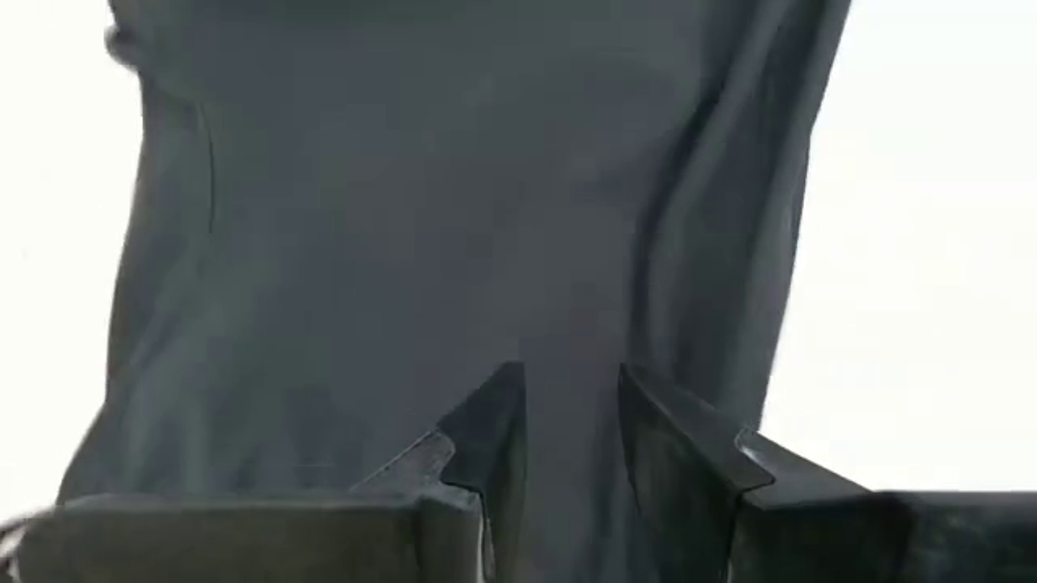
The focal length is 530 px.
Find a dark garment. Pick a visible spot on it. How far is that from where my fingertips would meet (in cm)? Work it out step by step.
Where the fingertips would meet: at (571, 388), depth ≈ 11.0 cm
Dark garment: at (465, 185), depth ≈ 21.7 cm
Forward = object depth - fingertip depth = 21.7 - 11.0 = 10.7 cm
Right of the fingertips ≈ -3.4 cm
Down from the fingertips ≈ -6.5 cm
Distance = sqrt(forward^2 + right^2 + down^2) = sqrt(10.7^2 + (-3.4)^2 + (-6.5)^2) = 13.0 cm
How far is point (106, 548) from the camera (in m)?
0.04
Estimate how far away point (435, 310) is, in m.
0.22
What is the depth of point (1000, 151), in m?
0.23
